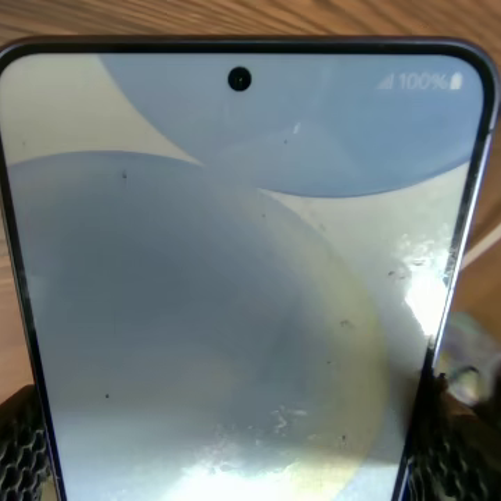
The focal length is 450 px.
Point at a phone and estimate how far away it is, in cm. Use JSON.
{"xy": [237, 174], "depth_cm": 6.9}
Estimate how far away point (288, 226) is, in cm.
7.2
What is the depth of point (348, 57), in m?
0.06
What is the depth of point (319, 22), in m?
0.22
